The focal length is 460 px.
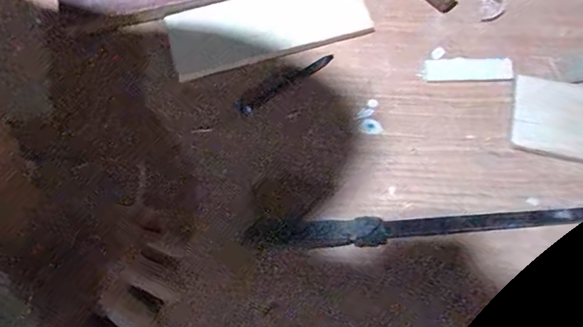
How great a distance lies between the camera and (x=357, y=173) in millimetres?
412

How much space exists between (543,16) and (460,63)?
0.098 metres

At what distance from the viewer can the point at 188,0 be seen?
1.470 ft

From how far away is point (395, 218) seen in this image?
38.9 centimetres

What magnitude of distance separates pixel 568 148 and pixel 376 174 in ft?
0.539

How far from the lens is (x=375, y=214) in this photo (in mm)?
389

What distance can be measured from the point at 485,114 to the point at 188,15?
292 millimetres

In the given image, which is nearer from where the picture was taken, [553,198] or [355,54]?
[553,198]

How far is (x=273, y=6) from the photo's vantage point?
1.477 ft

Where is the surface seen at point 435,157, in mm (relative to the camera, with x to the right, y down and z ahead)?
(126, -5, 416)

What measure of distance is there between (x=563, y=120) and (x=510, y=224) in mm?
109

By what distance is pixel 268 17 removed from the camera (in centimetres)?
44.9

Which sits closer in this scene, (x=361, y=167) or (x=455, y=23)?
(x=361, y=167)

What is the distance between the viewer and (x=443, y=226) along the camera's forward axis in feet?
1.273

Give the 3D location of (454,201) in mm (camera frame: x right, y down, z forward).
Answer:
(138, 32, 403)

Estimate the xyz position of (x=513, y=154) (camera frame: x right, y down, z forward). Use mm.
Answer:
(192, -8, 418)

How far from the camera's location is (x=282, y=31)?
1.466 ft

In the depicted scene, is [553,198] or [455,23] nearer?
[553,198]

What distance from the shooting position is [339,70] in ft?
1.449

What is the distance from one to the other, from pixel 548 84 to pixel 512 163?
8.4 centimetres

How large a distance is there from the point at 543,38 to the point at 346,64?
0.190m
